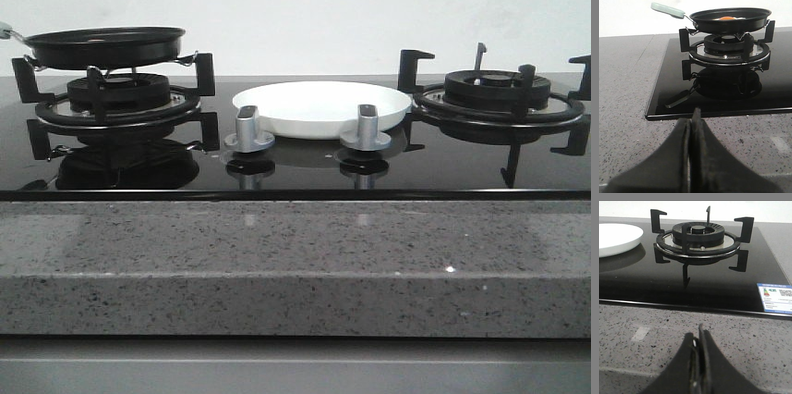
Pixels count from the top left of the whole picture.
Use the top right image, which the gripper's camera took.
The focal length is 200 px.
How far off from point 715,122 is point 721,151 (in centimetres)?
15.5

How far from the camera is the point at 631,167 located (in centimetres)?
18.5

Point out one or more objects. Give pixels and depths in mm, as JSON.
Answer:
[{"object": "pan", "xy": [730, 20], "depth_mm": 338}]

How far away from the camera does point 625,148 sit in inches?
8.16

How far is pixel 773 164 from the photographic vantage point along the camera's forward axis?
18.1cm

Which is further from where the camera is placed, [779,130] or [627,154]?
[779,130]

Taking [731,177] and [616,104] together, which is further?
[616,104]

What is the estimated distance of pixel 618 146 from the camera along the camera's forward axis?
0.21m

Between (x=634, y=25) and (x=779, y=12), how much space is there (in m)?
0.51

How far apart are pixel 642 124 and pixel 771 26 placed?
368mm

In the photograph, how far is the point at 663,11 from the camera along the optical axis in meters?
0.35

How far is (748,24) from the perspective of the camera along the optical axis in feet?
1.13

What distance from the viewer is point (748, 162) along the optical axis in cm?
18.4

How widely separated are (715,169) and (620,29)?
2.343ft

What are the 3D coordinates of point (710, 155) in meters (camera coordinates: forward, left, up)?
(0.078, -0.006, -0.023)

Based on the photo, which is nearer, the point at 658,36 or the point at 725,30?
the point at 725,30

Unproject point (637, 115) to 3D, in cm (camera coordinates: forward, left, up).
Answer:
(25.7, 7.5, -2.5)

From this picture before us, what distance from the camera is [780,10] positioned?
2.207 feet
